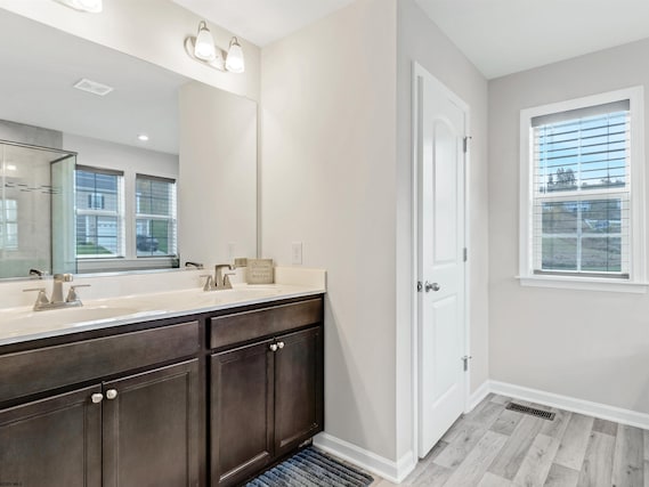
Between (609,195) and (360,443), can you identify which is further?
(609,195)

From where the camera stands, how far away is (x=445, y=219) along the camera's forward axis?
7.46 ft

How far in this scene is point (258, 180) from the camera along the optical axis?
2.50 metres

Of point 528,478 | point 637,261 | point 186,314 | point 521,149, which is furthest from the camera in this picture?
point 521,149

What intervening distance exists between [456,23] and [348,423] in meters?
2.36

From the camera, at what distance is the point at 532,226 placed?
110 inches

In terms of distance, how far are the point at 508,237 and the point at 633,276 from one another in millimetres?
800

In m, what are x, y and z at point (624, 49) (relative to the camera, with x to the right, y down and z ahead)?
(1.94, -1.25, 2.39)

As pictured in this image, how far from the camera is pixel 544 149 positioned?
2.74 m

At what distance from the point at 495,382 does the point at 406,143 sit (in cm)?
208

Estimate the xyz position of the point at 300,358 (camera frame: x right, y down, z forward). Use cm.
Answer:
(-13, 62, 203)

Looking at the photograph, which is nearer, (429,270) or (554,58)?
(429,270)

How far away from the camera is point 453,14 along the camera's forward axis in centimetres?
211

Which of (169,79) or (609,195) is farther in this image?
(609,195)

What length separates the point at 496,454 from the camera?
205 cm

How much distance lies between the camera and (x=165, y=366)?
1.50m

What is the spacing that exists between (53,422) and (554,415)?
9.11ft

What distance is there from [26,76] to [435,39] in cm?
205

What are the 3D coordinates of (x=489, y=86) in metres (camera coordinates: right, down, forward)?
(1.31, -1.24, 2.95)

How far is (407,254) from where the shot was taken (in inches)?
76.5

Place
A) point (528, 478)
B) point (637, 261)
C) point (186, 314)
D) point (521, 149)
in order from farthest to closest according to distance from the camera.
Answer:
1. point (521, 149)
2. point (637, 261)
3. point (528, 478)
4. point (186, 314)

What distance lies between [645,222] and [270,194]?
7.74ft

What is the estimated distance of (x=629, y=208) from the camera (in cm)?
238
